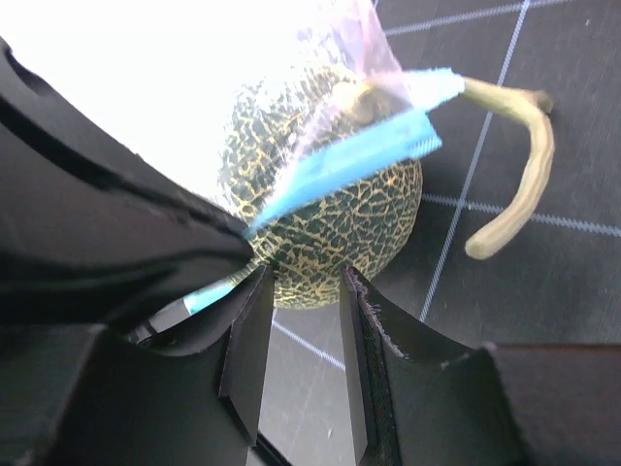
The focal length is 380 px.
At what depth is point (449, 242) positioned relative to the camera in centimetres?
19.7

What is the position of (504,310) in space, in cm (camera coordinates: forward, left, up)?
(17.2, -8.7, -3.5)

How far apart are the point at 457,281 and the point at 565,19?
0.135 metres

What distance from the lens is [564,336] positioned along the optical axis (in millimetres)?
154

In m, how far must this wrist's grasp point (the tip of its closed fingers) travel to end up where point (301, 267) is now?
0.005

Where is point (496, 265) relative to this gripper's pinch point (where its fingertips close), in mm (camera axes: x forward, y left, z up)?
(29, -90, 2)

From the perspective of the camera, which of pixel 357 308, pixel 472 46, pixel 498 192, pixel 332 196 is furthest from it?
pixel 472 46

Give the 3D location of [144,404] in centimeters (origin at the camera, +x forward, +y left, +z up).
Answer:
(4.3, 1.9, -2.0)

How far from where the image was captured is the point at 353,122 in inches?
4.79

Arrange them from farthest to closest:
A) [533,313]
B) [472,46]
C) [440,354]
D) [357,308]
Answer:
1. [472,46]
2. [533,313]
3. [357,308]
4. [440,354]

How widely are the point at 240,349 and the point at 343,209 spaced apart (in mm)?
70

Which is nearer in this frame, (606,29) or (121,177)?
(121,177)

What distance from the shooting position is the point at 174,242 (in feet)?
0.277

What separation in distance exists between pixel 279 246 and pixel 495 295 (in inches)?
4.17

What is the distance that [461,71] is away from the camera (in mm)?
213

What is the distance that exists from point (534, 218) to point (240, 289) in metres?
0.137

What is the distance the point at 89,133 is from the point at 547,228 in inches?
6.91

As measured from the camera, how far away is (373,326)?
0.288 ft

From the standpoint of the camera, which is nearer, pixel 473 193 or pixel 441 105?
pixel 473 193

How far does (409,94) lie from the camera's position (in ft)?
0.395

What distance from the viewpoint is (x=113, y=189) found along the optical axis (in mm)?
73

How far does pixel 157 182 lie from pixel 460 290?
154mm

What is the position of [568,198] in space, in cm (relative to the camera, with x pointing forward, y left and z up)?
(16.3, -11.1, 1.5)

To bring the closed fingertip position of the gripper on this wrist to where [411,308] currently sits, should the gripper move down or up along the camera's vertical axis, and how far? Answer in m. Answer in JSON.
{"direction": "down", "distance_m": 0.023}

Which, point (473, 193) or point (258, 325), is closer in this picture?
point (258, 325)

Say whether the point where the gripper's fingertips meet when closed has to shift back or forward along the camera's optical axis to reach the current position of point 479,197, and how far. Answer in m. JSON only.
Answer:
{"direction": "forward", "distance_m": 0.042}

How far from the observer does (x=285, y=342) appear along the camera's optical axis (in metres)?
0.263
